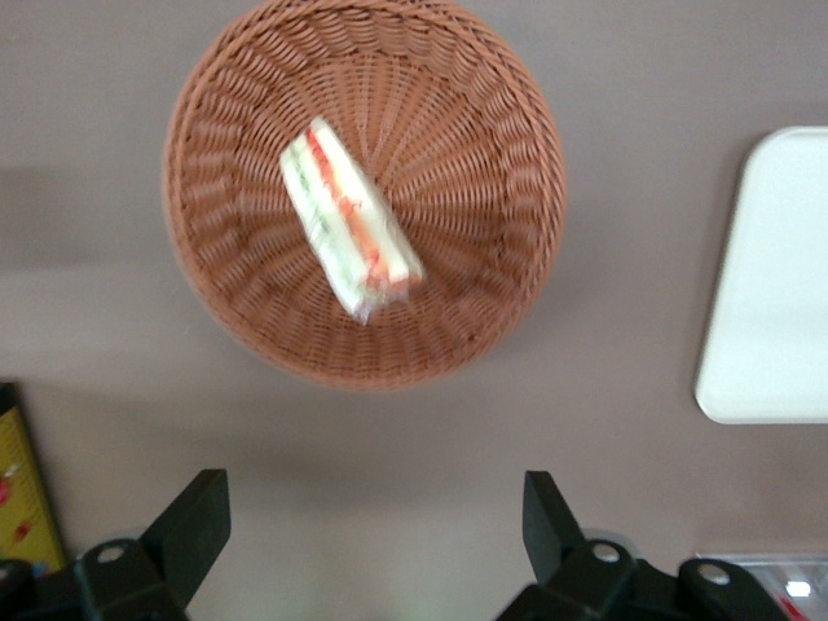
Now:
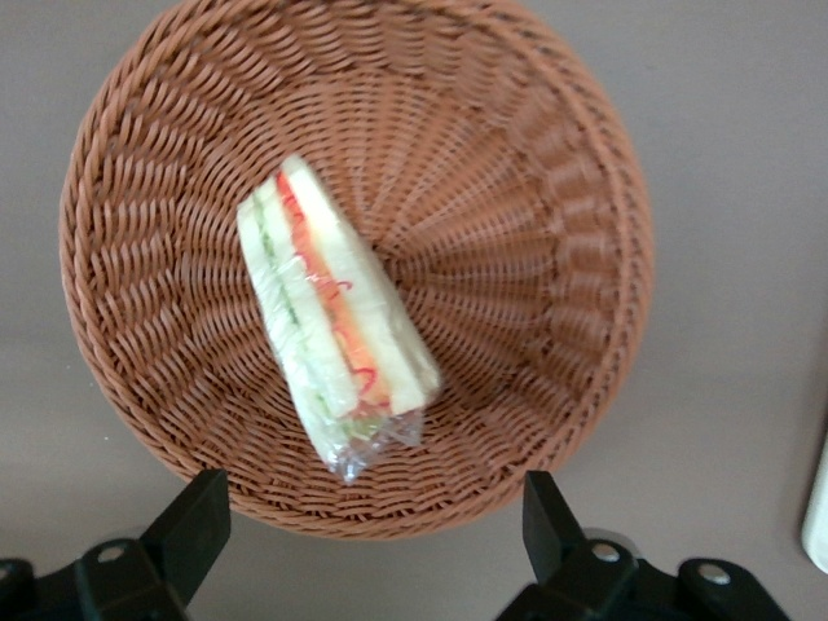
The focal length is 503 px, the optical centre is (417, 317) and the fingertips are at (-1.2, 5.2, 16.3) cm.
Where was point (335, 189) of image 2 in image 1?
[347, 141]
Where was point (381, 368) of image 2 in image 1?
[382, 254]
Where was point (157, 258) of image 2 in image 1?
[222, 194]
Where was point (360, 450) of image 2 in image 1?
[370, 304]
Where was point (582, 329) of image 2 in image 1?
[524, 237]
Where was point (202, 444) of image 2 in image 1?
[259, 327]
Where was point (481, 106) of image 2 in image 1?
[448, 78]
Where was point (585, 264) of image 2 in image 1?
[524, 190]
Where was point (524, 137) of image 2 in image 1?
[479, 99]
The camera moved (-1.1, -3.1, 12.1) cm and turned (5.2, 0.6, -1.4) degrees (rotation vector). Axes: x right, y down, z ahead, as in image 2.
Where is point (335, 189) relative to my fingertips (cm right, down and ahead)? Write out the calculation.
Same point in image 1: (347, 141)
Lens distortion: small, but the parallax is too slight for a reliable depth
Depth by eye: about 27.6 cm
Right of the camera = (x - centre x) * depth / focal length = (335 - 417) * 27.6 / 503 = -4.5 cm
Down from the camera = (y - centre y) * depth / focal length = (189 - 317) * 27.6 / 503 = -7.0 cm
From the fingertips = (right, down, depth) - fingertips = (-4.5, -7.0, 27.6) - (-1.2, 5.2, 16.3) = (-3.3, -12.2, 11.3) cm
Between the fingers? no
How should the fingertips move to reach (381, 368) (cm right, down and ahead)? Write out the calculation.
Same point in image 1: (382, 254)
Lens distortion: small
With the camera's turn undone = (382, 254) rotated by (-5.2, -0.6, 1.4) degrees = (378, 299)
Shift in y = 299 - 368 = -69 px
Pixels from centre = 299 - 317 = -18 px
Depth = (focal length * move down - pixels from centre * move ahead) / shift = (503 * (-3.1) - (-18) * 12.1) / (-69) = (-1559.3 - (-217.8)) / (-69) = -1341.5 / (-69) = 19.4 cm
Right of the camera = (x - centre x) * depth / focal length = (381 - 417) * 19.4 / 503 = -1.4 cm
Down from the camera = (y - centre y) * depth / focal length = (368 - 317) * 19.4 / 503 = 2.0 cm
From the fingertips = (right, down, depth) - fingertips = (-1.4, 2.0, 19.4) - (-1.2, 5.2, 16.3) = (-0.2, -3.2, 3.1) cm
Between the fingers? no
